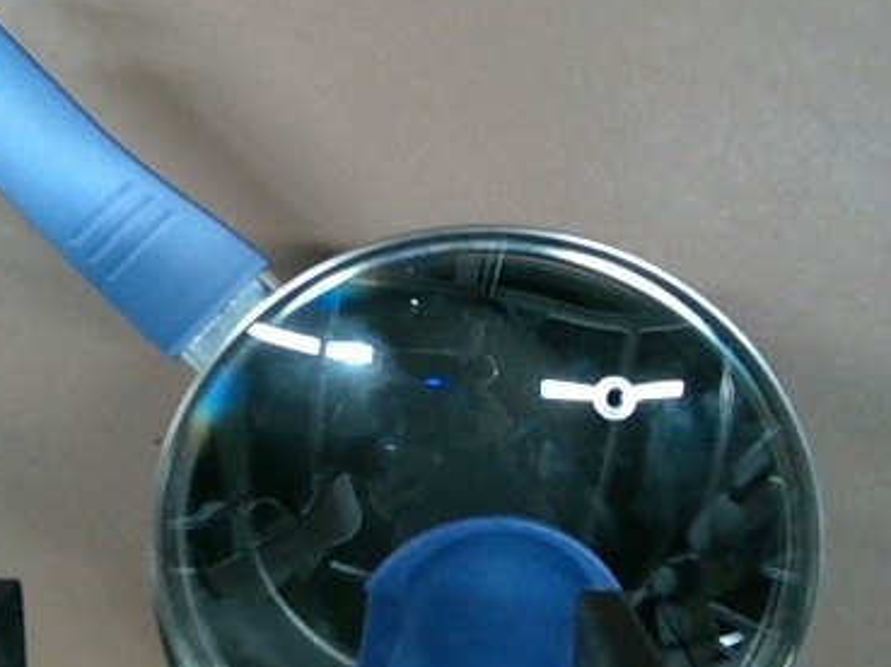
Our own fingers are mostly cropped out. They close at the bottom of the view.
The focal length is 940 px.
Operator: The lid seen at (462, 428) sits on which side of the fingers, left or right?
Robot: Right, judging by the image.
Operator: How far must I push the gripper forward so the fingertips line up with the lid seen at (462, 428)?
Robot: 70 millimeters.
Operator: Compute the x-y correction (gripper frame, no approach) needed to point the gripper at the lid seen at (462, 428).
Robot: Move the gripper 36 millimeters to the right and 21 millimeters up.
